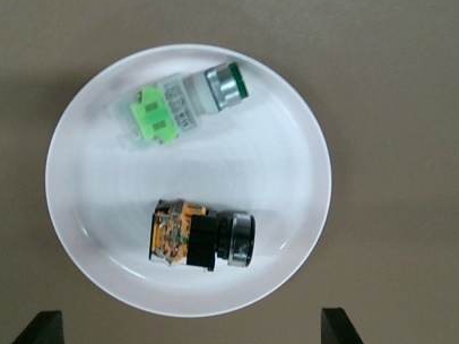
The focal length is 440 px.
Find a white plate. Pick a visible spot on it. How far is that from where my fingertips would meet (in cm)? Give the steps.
Where the fingertips would meet: at (191, 317), depth ~ 16.4 cm
White plate: at (257, 156), depth ~ 29.6 cm
Forward = object depth - fingertip depth = 29.6 - 16.4 = 13.2 cm
Right of the fingertips ~ 3.5 cm
Down from the fingertips ~ -6.1 cm
Straight-line distance = sqrt(forward**2 + right**2 + down**2) = sqrt(13.2**2 + 3.5**2 + (-6.1)**2) = 15.0 cm
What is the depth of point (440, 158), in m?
0.30
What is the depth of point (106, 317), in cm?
32.3
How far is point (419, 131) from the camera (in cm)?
29.7
